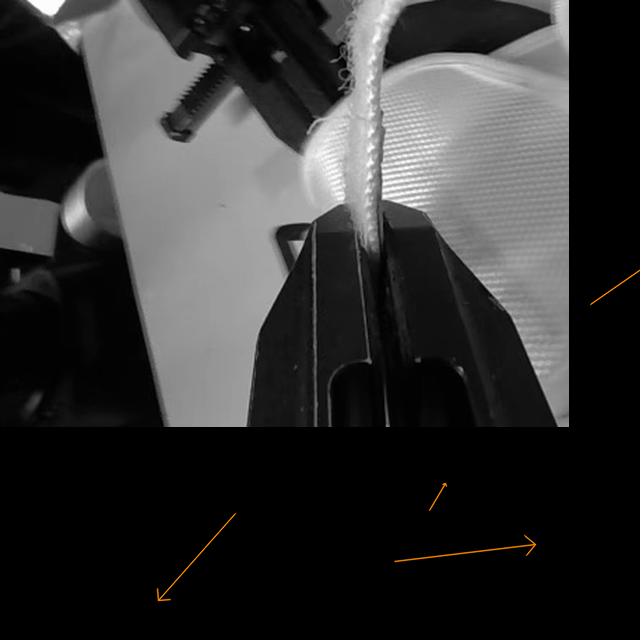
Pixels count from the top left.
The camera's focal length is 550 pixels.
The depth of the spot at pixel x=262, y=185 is 0.232 m.
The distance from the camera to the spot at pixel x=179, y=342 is 0.246 m.
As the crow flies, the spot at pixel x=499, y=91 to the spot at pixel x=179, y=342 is 0.173 m.
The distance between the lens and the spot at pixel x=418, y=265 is 0.073 m.
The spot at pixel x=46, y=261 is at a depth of 0.455 m.
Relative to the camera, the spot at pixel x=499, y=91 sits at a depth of 0.138 m.
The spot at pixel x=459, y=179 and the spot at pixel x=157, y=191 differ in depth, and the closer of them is the spot at pixel x=459, y=179.
